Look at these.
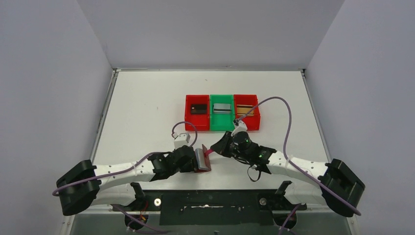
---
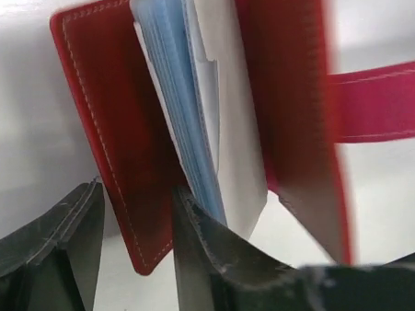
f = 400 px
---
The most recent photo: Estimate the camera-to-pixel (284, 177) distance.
15.7 cm
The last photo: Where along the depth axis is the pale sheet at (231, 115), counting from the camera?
13.6 cm
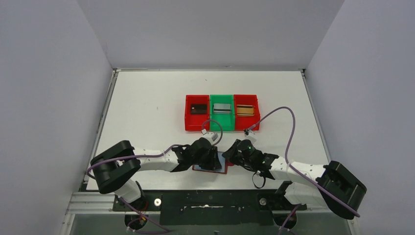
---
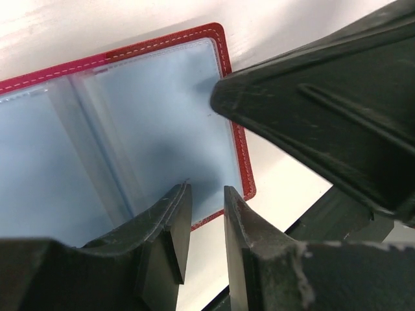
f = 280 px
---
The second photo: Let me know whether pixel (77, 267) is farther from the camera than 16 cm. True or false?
false
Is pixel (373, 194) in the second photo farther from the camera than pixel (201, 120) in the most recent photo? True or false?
true
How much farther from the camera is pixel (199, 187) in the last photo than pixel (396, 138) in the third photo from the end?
3.4 cm
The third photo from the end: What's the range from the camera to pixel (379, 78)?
12.0 cm
